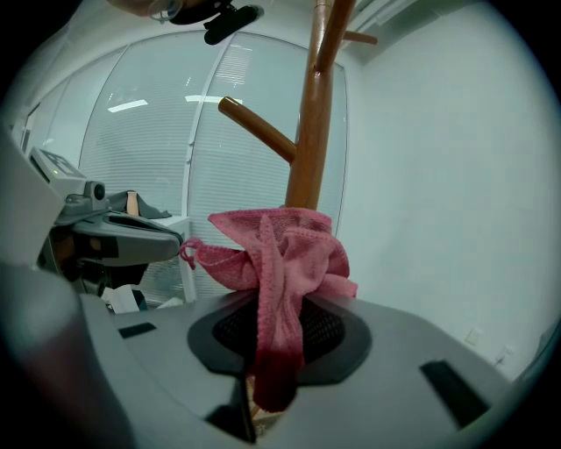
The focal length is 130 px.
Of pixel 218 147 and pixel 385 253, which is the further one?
pixel 385 253

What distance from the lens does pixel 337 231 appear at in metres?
1.07

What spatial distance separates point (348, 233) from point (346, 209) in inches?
8.06

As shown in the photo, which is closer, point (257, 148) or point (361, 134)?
point (257, 148)

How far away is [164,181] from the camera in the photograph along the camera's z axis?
1.758 feet

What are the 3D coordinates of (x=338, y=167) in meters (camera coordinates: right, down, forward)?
(0.410, -0.400, 0.861)

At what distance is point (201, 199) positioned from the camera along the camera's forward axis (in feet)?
2.04

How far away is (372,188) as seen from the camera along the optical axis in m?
0.83

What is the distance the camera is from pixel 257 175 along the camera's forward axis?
2.292ft

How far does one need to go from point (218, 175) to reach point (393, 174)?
41.49 inches

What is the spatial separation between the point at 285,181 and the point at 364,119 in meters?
0.88

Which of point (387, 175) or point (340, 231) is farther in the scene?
point (340, 231)

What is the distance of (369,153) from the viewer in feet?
2.72

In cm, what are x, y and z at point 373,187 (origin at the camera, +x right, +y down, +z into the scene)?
(66.4, -26.3, 81.9)

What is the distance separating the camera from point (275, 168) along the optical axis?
73.3 cm

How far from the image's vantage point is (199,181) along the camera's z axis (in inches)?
23.63

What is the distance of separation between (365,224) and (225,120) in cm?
113.3
